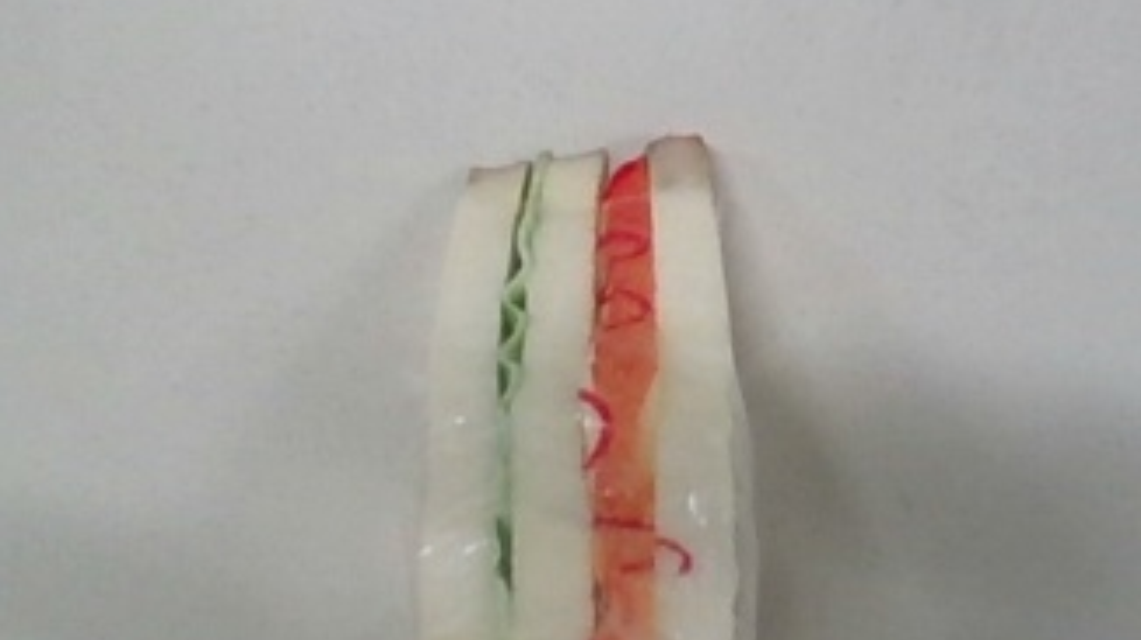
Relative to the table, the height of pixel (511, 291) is 0.037 meters.
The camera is 0.262 meters above the table.
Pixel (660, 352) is 0.041 meters above the table.
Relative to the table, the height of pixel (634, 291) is 0.033 meters.
